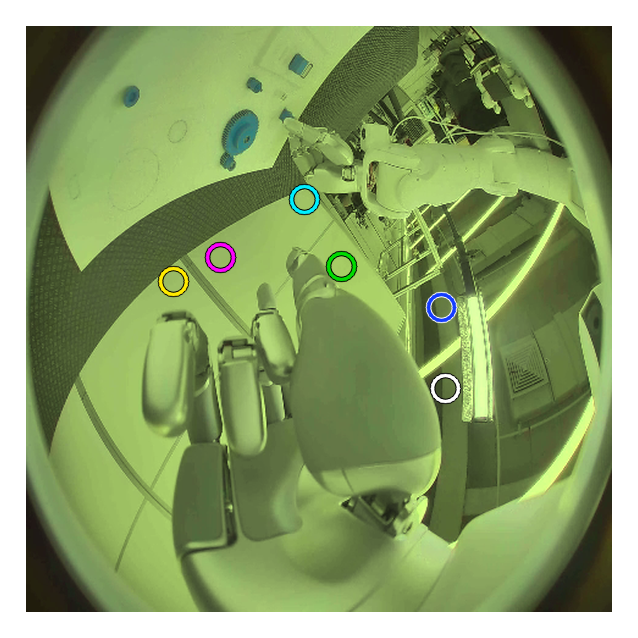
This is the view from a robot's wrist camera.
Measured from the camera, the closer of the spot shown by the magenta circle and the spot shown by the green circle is the spot shown by the magenta circle.
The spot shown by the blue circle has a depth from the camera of 7.1 ft.
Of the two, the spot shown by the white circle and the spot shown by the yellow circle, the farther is the spot shown by the white circle.
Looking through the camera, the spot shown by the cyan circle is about 3.6 ft away.
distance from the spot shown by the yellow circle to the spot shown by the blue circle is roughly 10.2 ft
